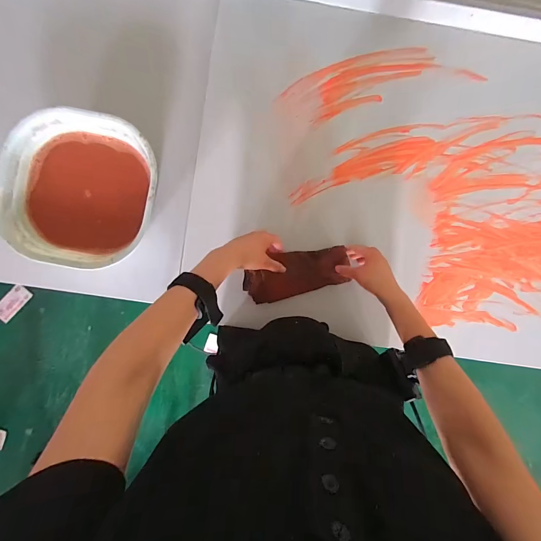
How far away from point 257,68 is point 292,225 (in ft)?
0.93

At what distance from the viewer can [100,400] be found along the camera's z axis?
26.1 centimetres

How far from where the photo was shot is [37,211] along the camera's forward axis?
542 mm

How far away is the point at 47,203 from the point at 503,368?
1.68 meters

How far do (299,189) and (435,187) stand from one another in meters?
0.25

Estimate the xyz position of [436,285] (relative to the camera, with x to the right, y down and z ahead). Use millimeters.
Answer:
(311, 27, 560)

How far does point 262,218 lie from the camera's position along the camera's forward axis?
0.57m

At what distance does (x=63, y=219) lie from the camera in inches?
21.31

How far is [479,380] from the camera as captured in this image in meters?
1.33

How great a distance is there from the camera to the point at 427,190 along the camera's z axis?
1.829ft

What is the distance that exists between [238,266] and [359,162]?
297 millimetres

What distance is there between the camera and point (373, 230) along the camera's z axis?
0.54 metres

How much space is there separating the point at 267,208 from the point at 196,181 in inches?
5.37

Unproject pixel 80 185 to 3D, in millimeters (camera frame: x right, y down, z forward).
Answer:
(-305, -140, 547)

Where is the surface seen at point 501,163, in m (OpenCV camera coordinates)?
(0.431, -0.199, 0.549)

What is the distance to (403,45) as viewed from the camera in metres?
0.57

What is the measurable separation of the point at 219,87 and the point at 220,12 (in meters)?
0.12

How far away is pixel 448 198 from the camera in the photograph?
557 mm
